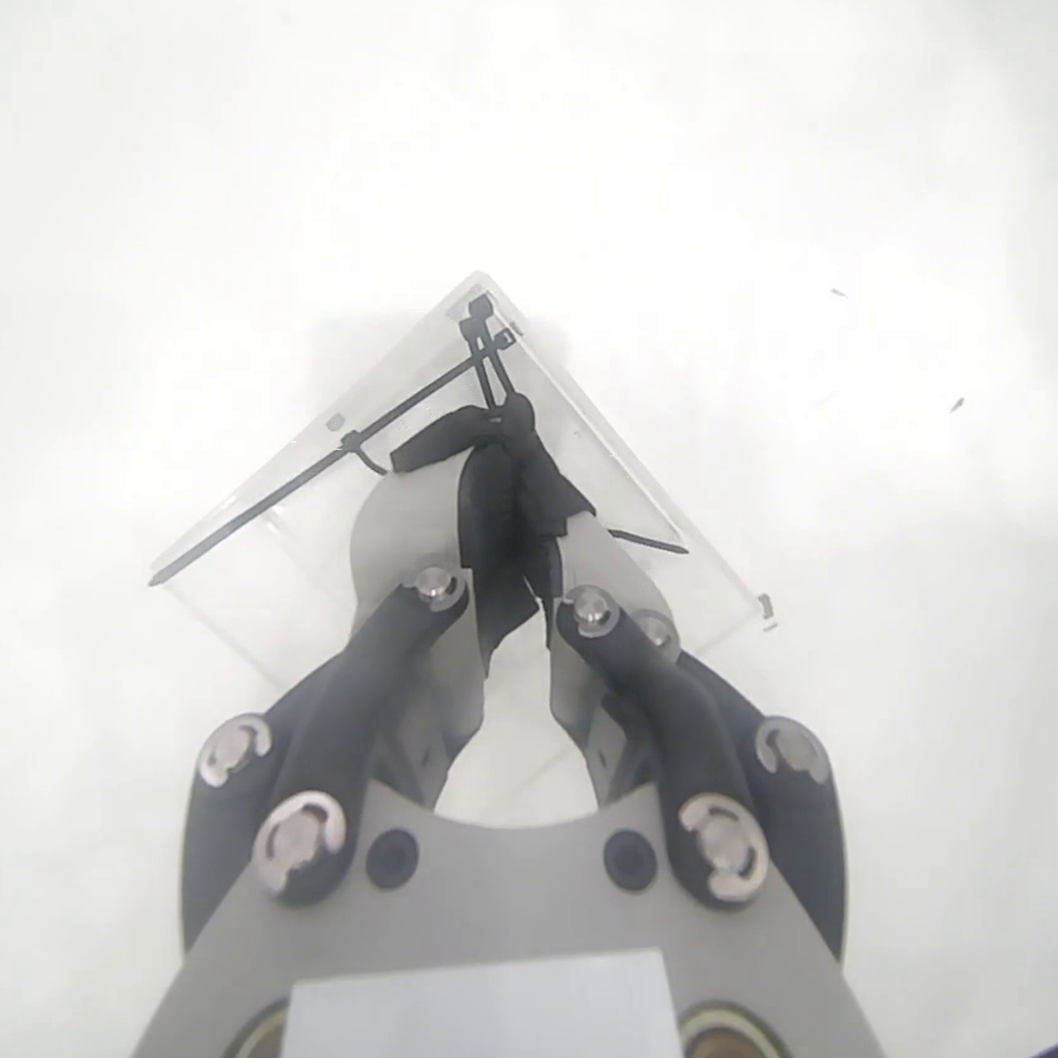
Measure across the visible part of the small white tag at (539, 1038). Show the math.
Real span ≈ 3.3 cm
Endpoints: (285, 1038), (678, 1038)
Span in the image = 678 - 285 = 393 px
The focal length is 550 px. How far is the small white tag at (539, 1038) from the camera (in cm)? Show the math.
Depth = focal length × real span / span in the image = 550 × 3.3 / 393 = 4.6 cm
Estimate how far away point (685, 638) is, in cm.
16.6
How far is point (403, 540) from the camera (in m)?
0.108
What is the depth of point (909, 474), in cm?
15.8
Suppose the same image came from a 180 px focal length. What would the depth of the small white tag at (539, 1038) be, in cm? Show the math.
Depth = focal length × real span / span in the image = 180 × 3.3 / 393 = 1.5 cm
